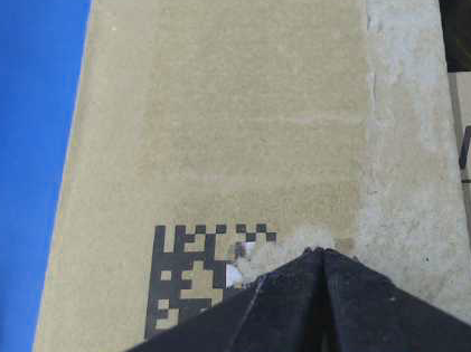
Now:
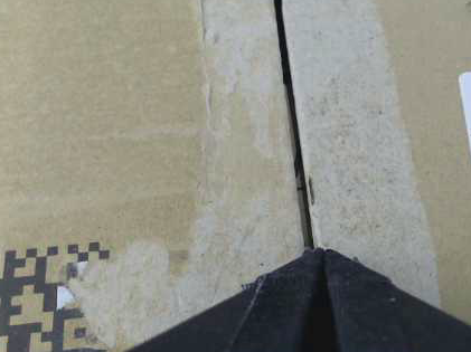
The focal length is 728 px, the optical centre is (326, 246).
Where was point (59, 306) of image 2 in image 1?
[228, 284]
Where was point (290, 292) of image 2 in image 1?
on the gripper
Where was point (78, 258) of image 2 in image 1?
[246, 238]
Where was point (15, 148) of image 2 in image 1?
[183, 124]
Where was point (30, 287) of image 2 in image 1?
[200, 263]
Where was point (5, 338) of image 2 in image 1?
[175, 310]
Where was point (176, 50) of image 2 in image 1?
[339, 37]
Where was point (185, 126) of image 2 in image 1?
[349, 114]
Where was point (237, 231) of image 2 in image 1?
[402, 224]
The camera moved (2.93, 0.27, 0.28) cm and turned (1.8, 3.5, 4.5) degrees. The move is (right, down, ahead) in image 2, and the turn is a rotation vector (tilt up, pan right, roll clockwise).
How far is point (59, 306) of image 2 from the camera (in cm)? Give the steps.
Match in image 1: (228, 284)
Lens distortion: small
Without the rotation = (228, 284) rotated by (-1.8, -3.5, -4.5) degrees = (186, 317)
Parallax in x = 186 - 59 = 127 px
Pixels from centre = 186 - 326 = -140 px
Depth = (focal length * move right - pixels from centre * move ahead) / parallax = (728 * 2.93 - (-140) * 0.28) / 127 = (2133.04 - (-39.2)) / 127 = 2172.24 / 127 = 17.1 cm
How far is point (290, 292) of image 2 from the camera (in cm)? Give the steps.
Match in image 1: it moves with the camera, so can't triangulate
Depth ≈ 12.8 cm
